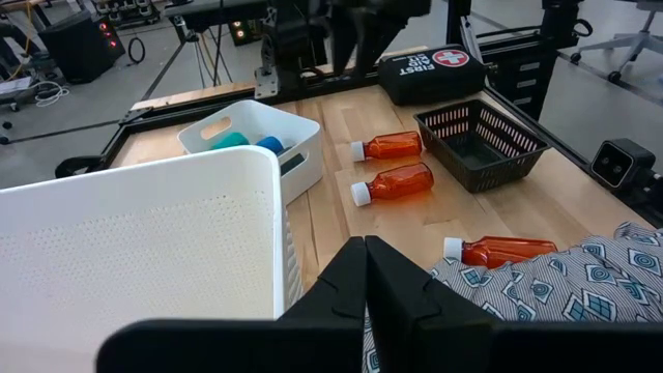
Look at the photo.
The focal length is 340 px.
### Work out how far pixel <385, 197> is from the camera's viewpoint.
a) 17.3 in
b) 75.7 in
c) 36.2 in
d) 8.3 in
a)

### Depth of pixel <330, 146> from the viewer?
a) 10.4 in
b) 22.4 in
b)

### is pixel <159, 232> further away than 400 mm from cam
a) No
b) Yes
a)

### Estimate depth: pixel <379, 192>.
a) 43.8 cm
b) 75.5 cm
a)

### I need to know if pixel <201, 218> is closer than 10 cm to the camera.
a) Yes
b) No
b)

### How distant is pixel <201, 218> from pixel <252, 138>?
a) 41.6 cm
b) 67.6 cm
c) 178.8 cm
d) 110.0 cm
a)

